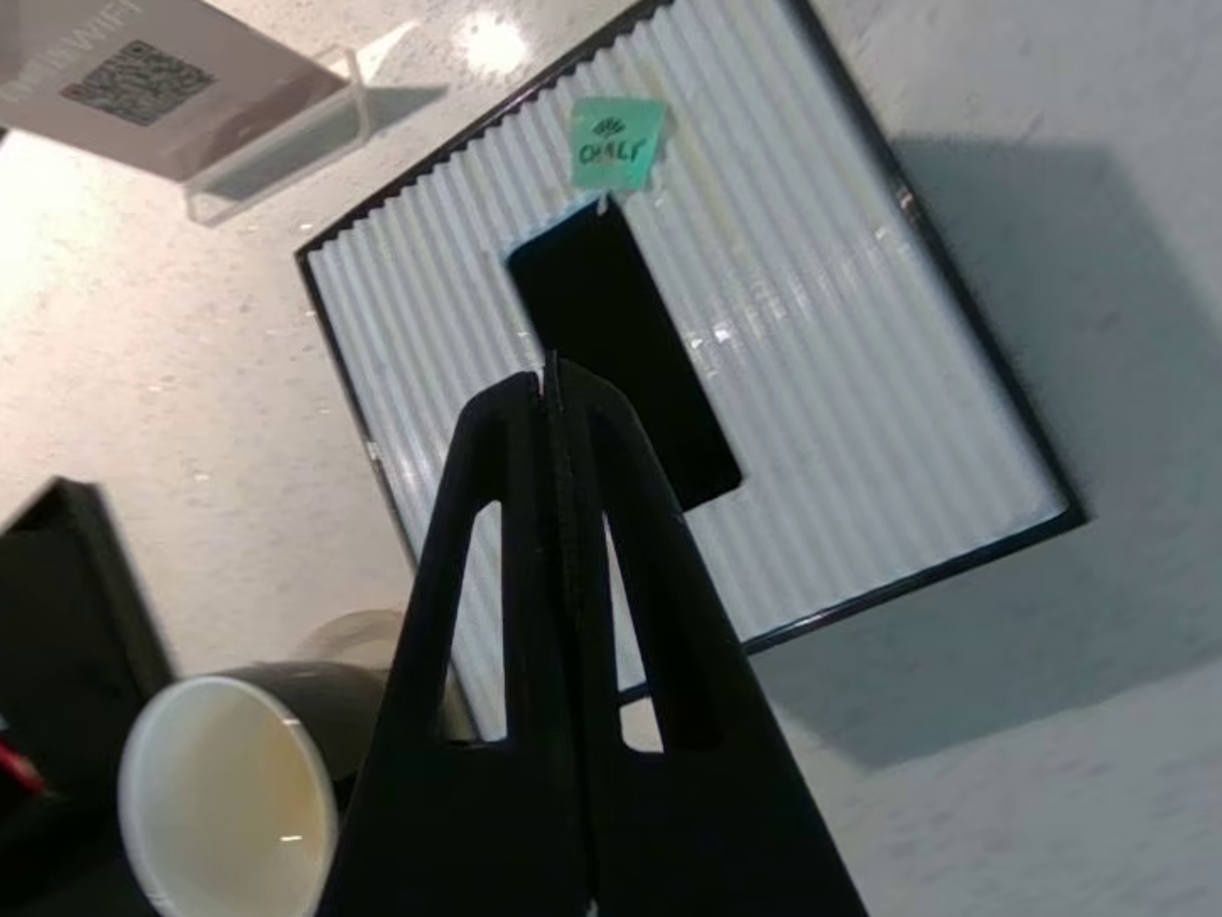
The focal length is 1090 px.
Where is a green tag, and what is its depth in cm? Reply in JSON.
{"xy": [611, 119], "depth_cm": 23.2}
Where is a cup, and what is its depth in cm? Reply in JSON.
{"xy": [243, 748], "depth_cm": 39.2}
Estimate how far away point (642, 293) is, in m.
0.23
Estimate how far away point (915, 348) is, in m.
0.20
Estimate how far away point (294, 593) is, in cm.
46.7
